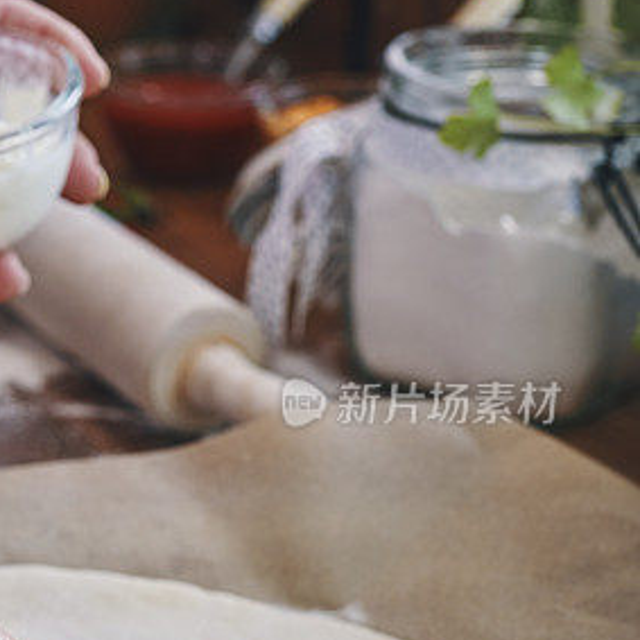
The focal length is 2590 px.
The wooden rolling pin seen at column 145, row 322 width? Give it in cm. It measures about 5.0 cm.
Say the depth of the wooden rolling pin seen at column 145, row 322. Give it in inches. 36.9 in or so.
